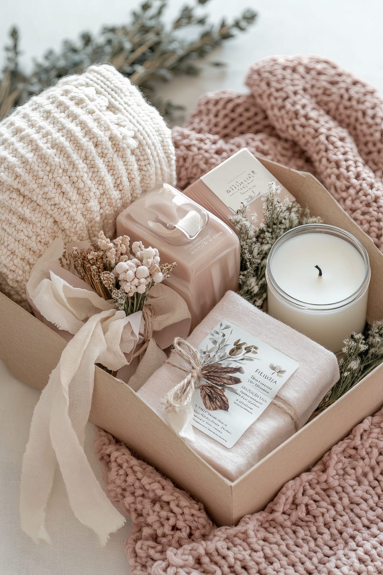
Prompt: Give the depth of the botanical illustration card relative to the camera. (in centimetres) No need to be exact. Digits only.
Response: 65

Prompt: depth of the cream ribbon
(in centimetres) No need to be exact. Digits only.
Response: 66

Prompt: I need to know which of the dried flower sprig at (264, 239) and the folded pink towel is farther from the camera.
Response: dried flower sprig

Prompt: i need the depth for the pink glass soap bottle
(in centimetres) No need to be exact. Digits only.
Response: 69

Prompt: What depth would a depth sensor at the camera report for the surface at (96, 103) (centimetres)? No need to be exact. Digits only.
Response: 71

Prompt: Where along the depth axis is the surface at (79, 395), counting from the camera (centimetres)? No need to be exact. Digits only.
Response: 65

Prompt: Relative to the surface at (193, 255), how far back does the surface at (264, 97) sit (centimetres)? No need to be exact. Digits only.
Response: 14

